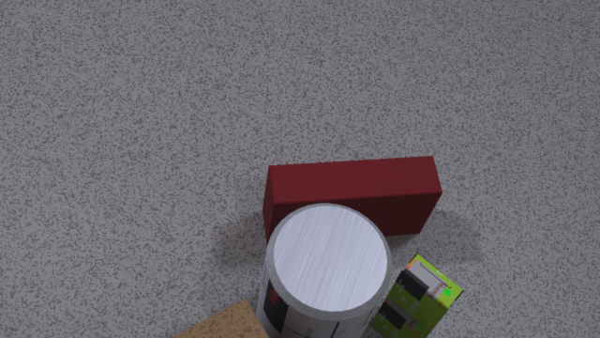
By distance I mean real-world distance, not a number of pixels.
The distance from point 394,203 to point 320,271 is 11.3 centimeters.
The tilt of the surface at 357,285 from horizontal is 0°.
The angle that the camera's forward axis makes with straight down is 32°.
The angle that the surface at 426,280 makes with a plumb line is 90°.
